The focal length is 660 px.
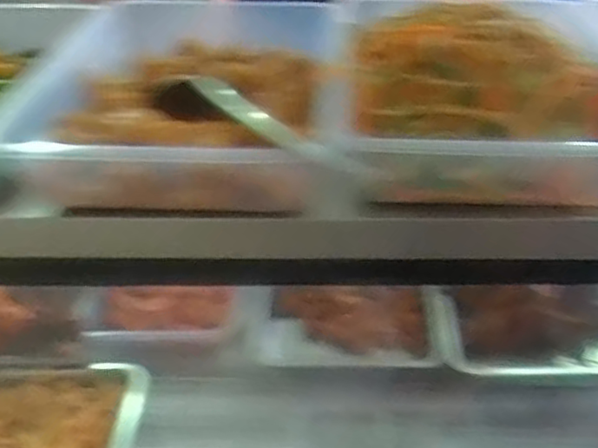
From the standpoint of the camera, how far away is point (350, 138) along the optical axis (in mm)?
445

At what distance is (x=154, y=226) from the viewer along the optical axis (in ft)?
1.640

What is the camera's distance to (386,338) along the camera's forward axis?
3.412ft

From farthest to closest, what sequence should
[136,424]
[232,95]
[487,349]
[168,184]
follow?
1. [487,349]
2. [136,424]
3. [232,95]
4. [168,184]

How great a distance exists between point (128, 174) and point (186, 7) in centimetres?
29.5

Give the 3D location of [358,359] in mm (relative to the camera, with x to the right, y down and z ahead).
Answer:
(87, 201, 966)

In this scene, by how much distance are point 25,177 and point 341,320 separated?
2.116 feet

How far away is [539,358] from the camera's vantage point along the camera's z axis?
0.985 m

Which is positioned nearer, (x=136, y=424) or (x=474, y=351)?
(x=136, y=424)

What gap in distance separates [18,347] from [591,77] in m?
0.831

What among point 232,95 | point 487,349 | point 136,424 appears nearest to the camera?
point 232,95

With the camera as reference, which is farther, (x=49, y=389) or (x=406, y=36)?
(x=49, y=389)

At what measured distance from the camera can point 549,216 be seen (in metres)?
0.472

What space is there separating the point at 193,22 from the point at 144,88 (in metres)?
0.174

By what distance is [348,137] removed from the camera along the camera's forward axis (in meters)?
0.447

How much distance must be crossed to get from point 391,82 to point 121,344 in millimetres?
635

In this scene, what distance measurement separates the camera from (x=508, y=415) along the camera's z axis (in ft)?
2.939

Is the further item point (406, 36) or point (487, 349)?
point (487, 349)

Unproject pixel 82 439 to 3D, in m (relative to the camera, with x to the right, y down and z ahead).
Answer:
(-0.275, 0.276, 0.857)

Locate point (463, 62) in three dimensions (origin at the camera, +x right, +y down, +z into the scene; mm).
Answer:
(124, -121, 490)

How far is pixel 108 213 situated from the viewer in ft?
1.630

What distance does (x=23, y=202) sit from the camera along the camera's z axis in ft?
1.624

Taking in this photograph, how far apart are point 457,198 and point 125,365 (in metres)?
0.649
